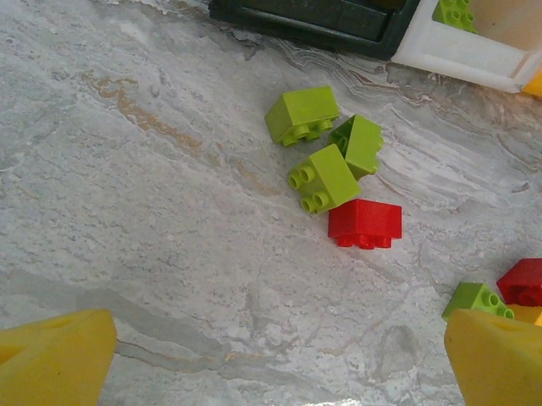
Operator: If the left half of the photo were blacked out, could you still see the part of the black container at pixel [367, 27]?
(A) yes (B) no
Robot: (A) yes
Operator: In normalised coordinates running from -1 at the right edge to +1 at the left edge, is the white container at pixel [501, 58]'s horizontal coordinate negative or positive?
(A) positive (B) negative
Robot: (B) negative
